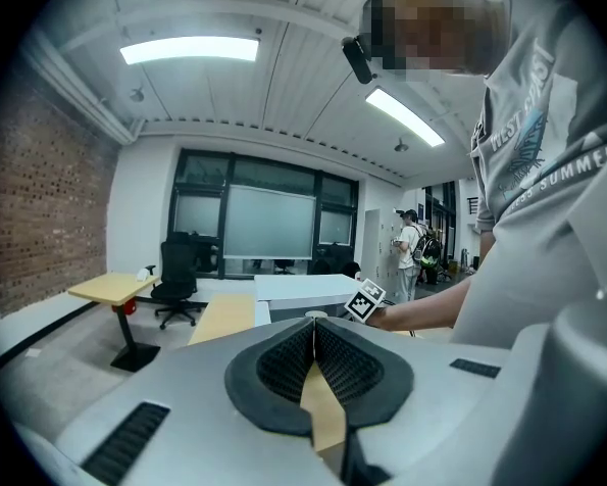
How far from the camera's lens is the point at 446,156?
1.98 m

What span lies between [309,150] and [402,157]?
1.86 metres

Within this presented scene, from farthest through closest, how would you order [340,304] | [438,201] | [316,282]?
[438,201], [316,282], [340,304]

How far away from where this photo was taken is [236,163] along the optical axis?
8.666 ft

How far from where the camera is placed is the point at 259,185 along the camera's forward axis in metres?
2.81

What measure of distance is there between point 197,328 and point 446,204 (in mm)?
6681

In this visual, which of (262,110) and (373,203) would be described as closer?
(262,110)

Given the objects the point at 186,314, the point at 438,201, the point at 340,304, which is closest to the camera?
the point at 340,304

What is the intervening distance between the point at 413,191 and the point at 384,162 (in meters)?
1.62

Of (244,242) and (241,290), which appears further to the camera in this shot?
(244,242)

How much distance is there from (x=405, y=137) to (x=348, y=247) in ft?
8.09

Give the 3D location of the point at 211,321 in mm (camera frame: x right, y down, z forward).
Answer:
(-484, 406, 697)

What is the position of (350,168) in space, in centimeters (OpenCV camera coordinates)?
(95.4, -153.6, 290.5)

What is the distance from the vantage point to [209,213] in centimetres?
250.3

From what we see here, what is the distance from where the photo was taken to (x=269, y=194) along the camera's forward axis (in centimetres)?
285.4

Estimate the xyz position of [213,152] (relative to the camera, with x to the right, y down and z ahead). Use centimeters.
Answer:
(-169.3, -167.4, 243.3)

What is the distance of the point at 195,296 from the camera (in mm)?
2073

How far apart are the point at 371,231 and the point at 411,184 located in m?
1.88

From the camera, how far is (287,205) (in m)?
2.97

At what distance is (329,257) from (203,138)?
2744 mm

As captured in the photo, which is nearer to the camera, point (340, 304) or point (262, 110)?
point (340, 304)

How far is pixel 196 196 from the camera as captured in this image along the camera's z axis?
240.9cm

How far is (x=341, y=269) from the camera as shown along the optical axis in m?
1.59
